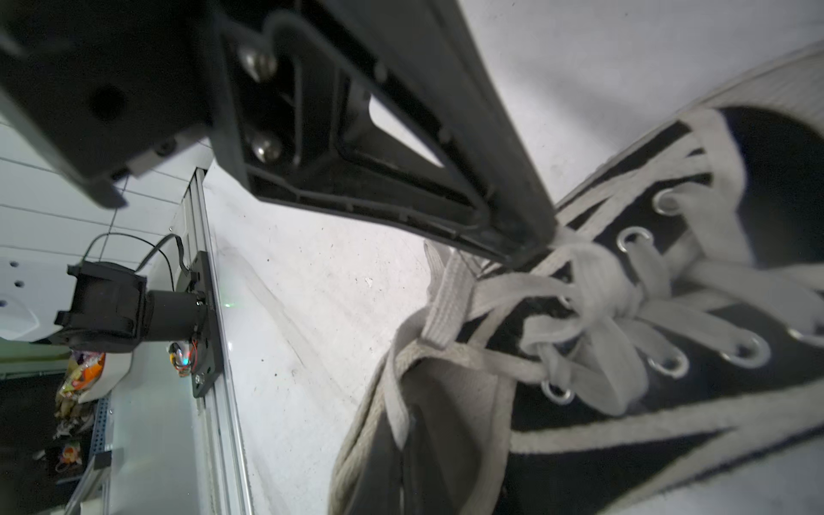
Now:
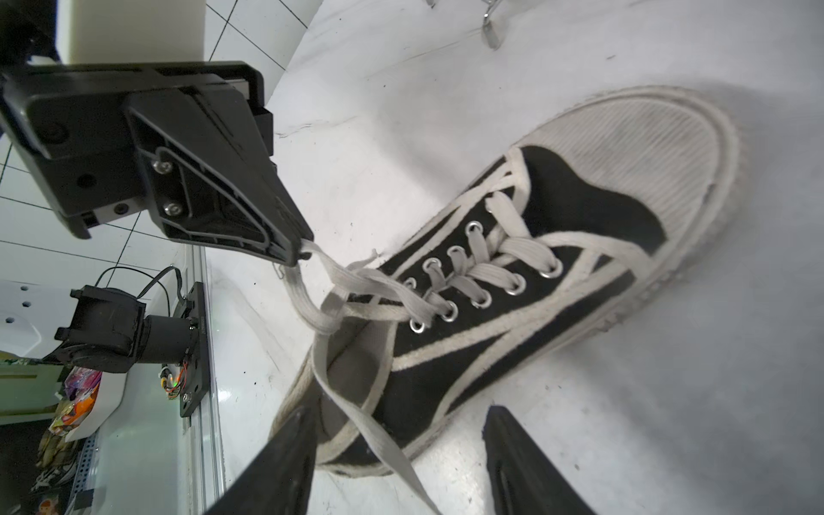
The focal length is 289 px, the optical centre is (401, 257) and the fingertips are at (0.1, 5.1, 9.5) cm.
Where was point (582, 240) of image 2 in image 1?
out of view
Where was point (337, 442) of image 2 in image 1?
out of view
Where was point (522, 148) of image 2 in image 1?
[722, 109]
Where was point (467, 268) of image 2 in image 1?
[637, 306]
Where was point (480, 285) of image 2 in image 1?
[669, 338]
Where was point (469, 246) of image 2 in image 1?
[633, 268]
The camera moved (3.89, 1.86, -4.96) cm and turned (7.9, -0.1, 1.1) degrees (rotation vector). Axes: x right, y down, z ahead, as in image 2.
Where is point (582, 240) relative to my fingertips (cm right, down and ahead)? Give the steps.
In image 1: out of view, so can't triangulate
Estimated depth ≈ 11.2 cm
Right of the camera = (x - centre x) × depth / focal length = (582 - 401) × 11.2 / 289 = 7.0 cm
Down from the camera = (y - centre y) × depth / focal length = (240 - 257) × 11.2 / 289 = -0.7 cm
From the fingertips = (right, down, depth) - fingertips = (7.0, -0.7, 11.2) - (0.1, 5.1, 9.5) = (6.9, -5.8, 1.7) cm
Between the fingers? no
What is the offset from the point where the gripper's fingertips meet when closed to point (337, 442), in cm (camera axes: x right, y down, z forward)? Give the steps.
In image 1: out of view, so can't triangulate
Estimated depth ≈ 12.3 cm
Right of the camera ≈ -2.7 cm
Down from the camera ≈ 7.3 cm
From the fingertips = (right, down, depth) - fingertips = (-2.7, 7.3, 12.3) - (0.1, 5.1, 9.5) = (-2.8, 2.2, 2.8) cm
Between the fingers? no
